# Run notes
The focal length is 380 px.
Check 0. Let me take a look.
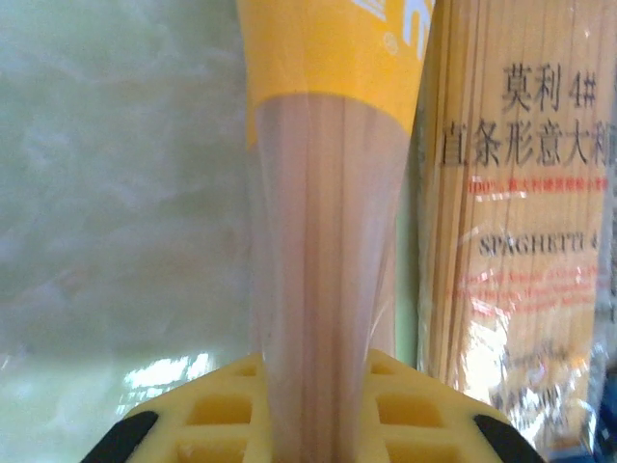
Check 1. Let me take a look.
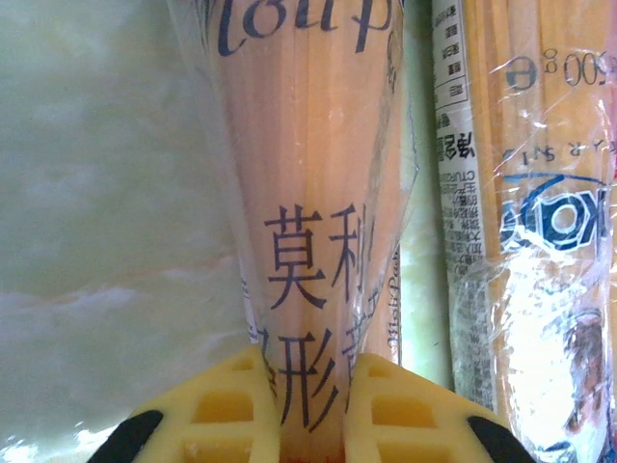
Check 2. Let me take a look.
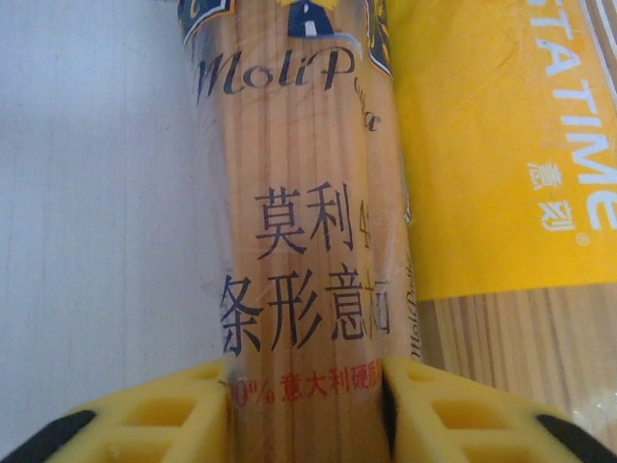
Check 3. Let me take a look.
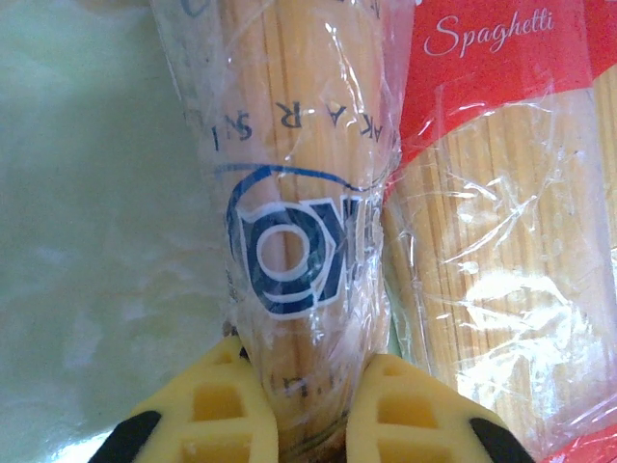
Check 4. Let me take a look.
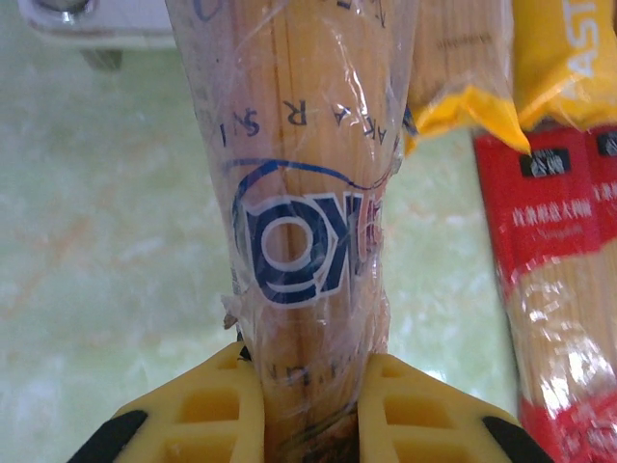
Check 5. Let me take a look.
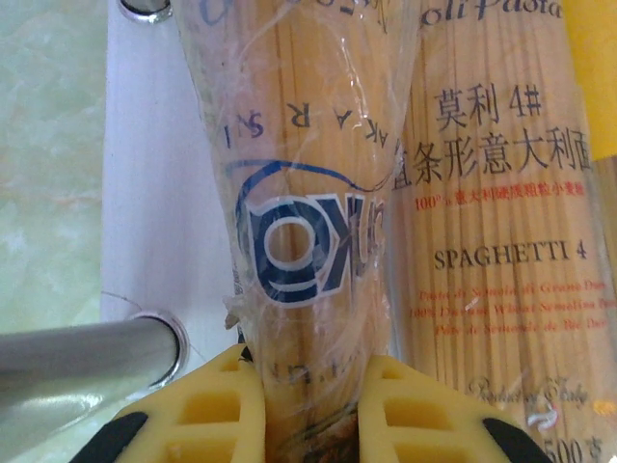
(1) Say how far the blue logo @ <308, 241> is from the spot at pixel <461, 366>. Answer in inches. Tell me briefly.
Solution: roughly 2.5 inches
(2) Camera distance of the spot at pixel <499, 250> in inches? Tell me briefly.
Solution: 3.9 inches or so.
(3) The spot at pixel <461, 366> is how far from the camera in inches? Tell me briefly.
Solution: Approximately 3.9 inches.
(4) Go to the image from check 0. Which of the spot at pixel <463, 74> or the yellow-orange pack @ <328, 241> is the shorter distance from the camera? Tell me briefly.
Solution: Closer: the yellow-orange pack @ <328, 241>
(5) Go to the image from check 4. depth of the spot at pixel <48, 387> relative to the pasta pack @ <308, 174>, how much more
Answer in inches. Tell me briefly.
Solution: About 6.6 inches further away.
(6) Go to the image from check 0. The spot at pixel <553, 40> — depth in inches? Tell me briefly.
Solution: The camera is 4.8 inches from the spot at pixel <553, 40>.
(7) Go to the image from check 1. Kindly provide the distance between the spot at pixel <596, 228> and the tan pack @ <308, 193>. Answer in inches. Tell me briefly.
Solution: 4.1 inches
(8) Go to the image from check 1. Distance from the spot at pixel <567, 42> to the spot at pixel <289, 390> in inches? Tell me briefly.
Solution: About 4.7 inches apart.
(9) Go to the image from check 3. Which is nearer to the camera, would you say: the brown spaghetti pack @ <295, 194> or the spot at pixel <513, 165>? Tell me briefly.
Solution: Looks like the brown spaghetti pack @ <295, 194>.
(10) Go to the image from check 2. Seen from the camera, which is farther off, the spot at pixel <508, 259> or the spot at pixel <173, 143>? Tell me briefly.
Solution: Looks like the spot at pixel <173, 143>.
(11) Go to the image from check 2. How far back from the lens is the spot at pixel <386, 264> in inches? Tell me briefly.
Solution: Roughly 3.6 inches from the viewpoint.
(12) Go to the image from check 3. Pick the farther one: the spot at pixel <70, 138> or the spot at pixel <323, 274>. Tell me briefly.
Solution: the spot at pixel <70, 138>
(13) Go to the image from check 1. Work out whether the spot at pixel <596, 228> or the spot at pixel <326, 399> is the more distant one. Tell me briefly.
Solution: I'd go with the spot at pixel <596, 228>.
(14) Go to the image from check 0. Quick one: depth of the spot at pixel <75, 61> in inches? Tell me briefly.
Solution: The spot at pixel <75, 61> sits about 4.4 inches away.
